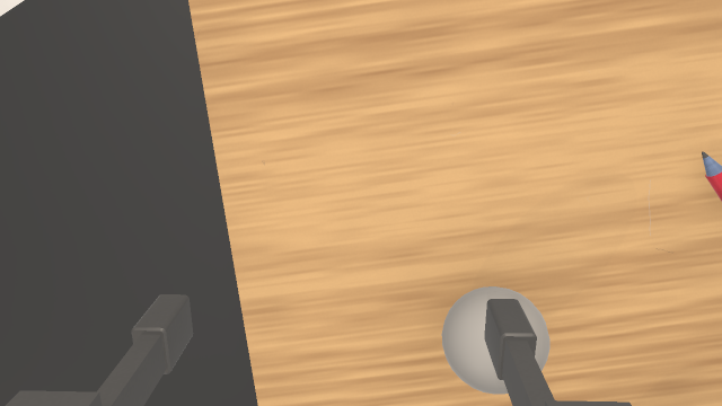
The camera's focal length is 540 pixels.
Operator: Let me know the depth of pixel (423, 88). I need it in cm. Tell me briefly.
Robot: That's 21.4 centimeters.
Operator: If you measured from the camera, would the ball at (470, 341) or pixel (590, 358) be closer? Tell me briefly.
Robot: The ball at (470, 341), by the look of it.
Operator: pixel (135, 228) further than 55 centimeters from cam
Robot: no
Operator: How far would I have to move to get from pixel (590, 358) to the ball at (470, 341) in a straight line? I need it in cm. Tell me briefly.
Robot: About 7.1 centimeters, straight-line.
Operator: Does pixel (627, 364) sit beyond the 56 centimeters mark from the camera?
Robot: no
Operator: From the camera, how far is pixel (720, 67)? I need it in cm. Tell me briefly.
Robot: I'd say 21.2 centimeters.
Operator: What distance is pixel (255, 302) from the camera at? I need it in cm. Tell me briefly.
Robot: About 22.6 centimeters.
